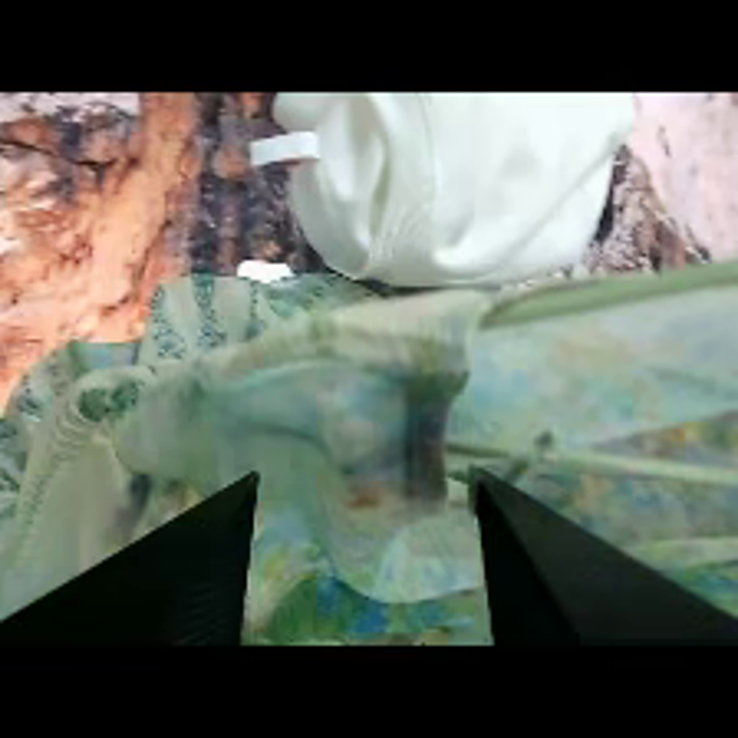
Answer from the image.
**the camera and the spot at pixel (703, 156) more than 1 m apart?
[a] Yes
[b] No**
[b]

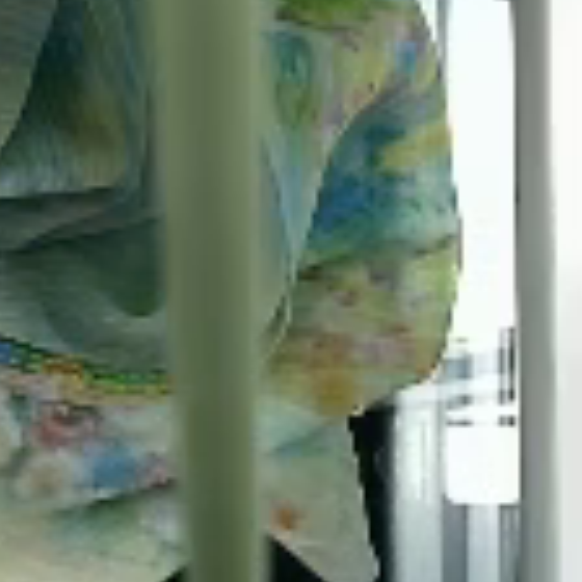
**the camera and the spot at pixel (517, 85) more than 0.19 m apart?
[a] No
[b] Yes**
[b]

